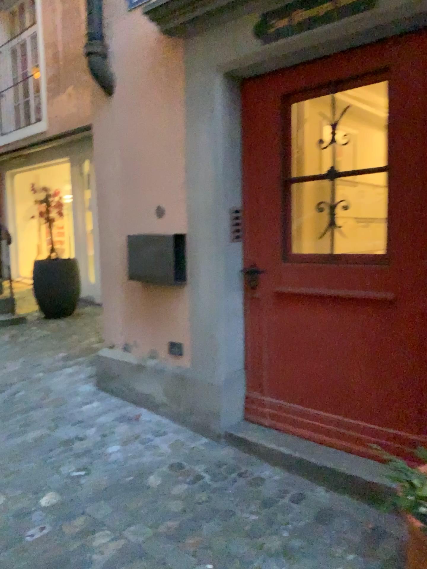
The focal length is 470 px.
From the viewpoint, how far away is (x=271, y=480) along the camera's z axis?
221cm

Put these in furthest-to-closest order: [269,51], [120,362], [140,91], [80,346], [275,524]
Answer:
[80,346]
[120,362]
[140,91]
[269,51]
[275,524]

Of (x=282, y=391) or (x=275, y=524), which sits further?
(x=282, y=391)

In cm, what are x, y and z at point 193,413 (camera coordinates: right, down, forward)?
(-11, 77, 271)

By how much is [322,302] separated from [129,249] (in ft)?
3.99

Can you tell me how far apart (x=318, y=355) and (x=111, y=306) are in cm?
146

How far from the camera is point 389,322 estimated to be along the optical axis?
2.13 metres

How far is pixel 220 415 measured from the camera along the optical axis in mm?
2596

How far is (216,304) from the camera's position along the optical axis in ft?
8.44

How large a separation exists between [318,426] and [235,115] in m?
1.71

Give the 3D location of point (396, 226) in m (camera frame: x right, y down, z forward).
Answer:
(0.80, -0.22, 2.06)

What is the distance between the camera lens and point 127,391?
121 inches

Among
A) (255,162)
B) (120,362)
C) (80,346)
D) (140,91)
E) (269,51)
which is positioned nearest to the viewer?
(269,51)

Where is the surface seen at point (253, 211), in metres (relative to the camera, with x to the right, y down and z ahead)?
(0.22, -0.37, 2.60)

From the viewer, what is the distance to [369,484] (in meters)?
2.06

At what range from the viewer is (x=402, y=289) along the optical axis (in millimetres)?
2076

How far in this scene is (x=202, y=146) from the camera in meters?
2.54

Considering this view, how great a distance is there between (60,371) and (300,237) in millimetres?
2112

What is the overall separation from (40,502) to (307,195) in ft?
9.16

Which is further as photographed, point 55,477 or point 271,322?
point 271,322

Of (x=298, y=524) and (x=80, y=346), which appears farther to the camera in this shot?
(x=80, y=346)

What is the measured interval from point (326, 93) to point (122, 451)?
206 cm

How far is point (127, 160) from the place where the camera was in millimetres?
2969
